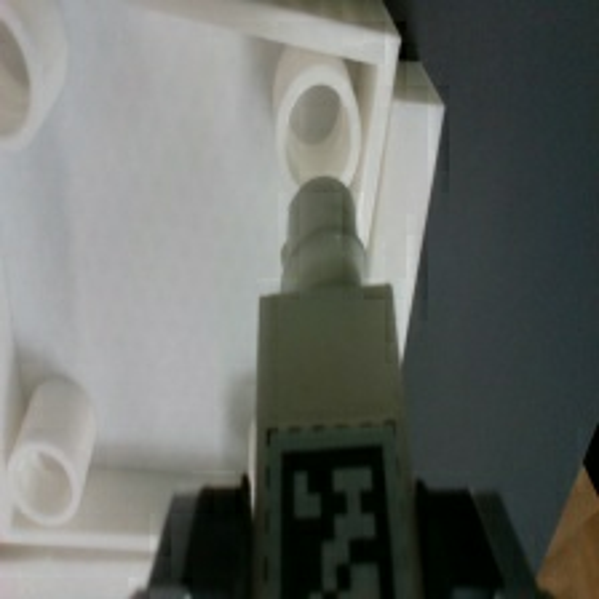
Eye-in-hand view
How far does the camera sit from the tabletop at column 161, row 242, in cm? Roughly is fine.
20

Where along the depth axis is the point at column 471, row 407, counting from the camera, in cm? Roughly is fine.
26

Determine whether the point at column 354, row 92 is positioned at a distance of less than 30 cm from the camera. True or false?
True

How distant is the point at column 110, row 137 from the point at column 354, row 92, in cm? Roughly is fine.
11

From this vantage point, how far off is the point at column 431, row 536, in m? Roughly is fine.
0.08

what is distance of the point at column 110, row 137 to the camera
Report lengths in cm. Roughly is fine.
18

